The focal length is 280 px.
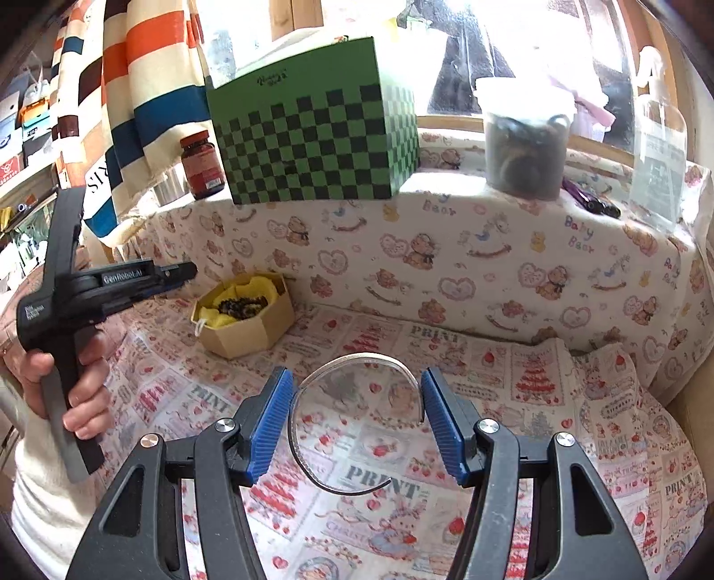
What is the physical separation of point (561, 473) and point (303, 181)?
0.814 feet

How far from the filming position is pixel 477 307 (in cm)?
25.5

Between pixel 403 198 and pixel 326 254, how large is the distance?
109 millimetres

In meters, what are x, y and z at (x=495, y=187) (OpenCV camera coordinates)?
(0.125, -0.103, 0.210)

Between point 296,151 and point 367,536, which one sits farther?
point 296,151

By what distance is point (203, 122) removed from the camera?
28.8 cm

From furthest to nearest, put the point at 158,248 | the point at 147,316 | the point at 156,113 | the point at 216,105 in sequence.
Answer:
1. the point at 158,248
2. the point at 147,316
3. the point at 156,113
4. the point at 216,105

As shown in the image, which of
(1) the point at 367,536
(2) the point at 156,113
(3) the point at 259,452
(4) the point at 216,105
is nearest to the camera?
(3) the point at 259,452

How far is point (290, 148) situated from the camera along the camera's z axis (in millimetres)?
199

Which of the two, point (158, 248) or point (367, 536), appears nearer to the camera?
point (367, 536)

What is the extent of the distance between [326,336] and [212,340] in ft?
0.412

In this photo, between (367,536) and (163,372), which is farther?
(163,372)

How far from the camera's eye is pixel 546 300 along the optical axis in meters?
0.216

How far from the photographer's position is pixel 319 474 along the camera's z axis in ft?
0.561

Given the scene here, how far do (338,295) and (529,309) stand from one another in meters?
0.211

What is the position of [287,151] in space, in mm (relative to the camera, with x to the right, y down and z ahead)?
(-59, -126, 202)

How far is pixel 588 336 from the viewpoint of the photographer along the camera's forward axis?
212mm

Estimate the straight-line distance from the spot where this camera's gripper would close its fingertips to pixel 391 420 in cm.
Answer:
9.8

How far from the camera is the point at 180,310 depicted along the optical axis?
15.55 inches

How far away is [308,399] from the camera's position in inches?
8.92

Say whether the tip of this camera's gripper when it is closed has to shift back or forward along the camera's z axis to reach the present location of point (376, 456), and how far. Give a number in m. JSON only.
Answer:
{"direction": "forward", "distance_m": 0.050}

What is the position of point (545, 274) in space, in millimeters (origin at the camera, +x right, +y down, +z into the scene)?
(170, -24, 205)

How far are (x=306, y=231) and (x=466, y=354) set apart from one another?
20.7cm

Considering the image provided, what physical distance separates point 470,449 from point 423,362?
0.615 feet

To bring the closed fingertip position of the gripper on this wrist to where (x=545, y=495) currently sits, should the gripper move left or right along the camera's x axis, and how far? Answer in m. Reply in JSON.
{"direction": "right", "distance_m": 0.052}

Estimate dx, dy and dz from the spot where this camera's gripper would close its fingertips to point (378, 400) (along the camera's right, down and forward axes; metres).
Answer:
(0.017, 0.048, 0.091)

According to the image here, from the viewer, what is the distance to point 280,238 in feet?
0.980
